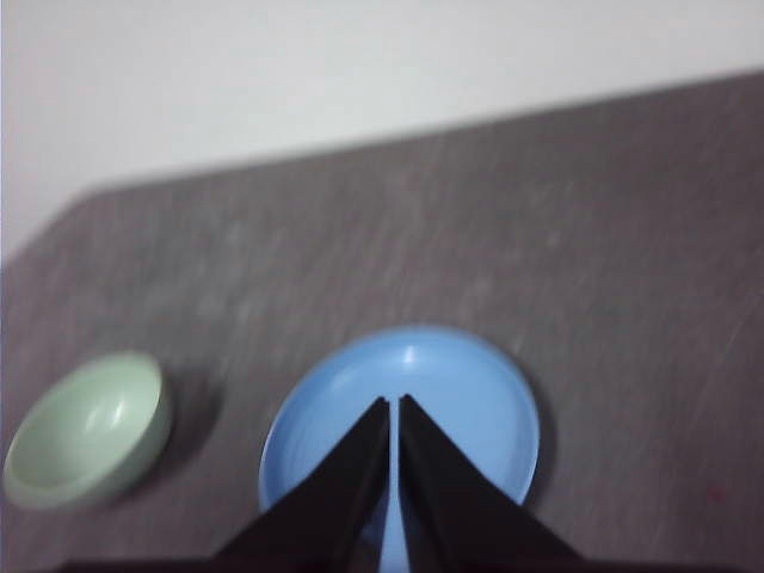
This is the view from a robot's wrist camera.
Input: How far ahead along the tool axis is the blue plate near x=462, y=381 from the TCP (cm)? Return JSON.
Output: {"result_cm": 26.0}
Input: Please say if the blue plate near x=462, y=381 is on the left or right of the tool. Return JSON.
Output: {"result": "right"}
